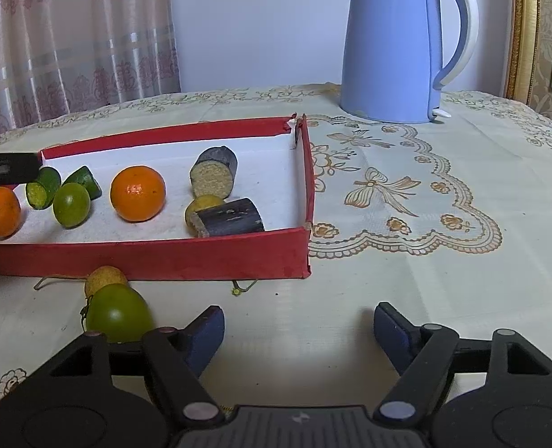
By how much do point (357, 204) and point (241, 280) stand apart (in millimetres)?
111

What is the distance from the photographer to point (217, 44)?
1.14m

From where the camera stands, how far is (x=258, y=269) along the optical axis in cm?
18.2

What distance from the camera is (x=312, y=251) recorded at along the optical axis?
0.21 meters

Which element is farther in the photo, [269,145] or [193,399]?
[269,145]

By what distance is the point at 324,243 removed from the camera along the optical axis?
215mm

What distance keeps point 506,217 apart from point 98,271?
294mm

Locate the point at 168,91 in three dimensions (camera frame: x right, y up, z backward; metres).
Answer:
(-0.471, 0.571, -1.320)

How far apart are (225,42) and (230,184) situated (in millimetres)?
1097

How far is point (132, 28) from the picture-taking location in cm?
106.1

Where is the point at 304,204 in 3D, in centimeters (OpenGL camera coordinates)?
(1.9, 1.3, -22.6)

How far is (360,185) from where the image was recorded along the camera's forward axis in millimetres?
274

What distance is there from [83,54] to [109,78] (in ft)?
0.55

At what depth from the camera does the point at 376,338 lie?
0.461 feet

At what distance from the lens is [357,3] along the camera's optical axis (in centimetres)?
37.8

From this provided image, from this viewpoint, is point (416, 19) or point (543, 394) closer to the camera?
point (543, 394)

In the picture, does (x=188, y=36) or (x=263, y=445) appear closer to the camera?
(x=263, y=445)
